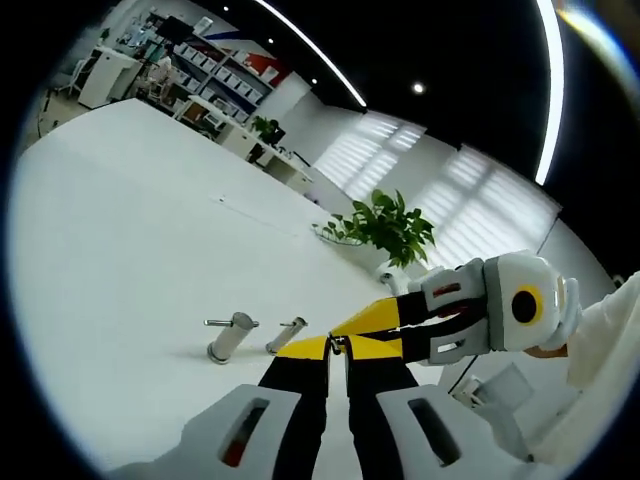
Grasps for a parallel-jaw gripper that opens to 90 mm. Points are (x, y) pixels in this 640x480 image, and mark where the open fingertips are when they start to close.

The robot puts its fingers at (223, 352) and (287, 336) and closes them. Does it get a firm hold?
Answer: No

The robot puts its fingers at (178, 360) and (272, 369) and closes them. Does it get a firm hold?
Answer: No

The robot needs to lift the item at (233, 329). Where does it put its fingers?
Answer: [[213, 318], [244, 360]]

